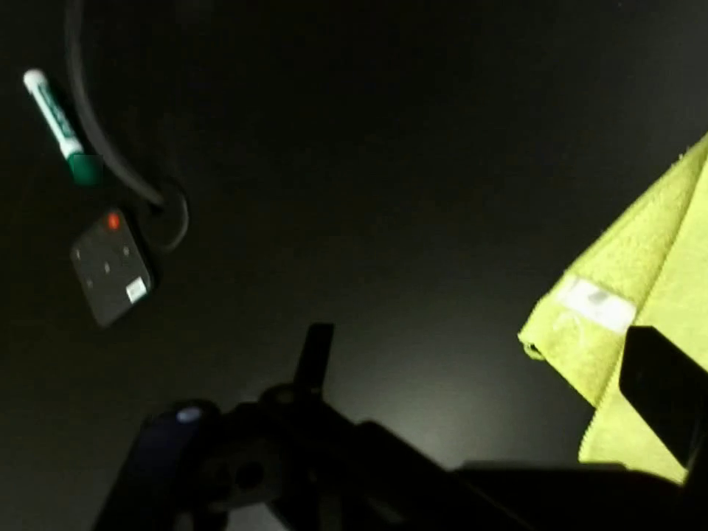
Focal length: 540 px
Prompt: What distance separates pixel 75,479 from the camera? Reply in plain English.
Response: Maybe 55.7 cm.

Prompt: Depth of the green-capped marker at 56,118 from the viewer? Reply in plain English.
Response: I'd say 52.2 cm.

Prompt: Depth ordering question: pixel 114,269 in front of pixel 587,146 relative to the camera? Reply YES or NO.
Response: NO

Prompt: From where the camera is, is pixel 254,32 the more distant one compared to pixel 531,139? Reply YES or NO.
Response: YES

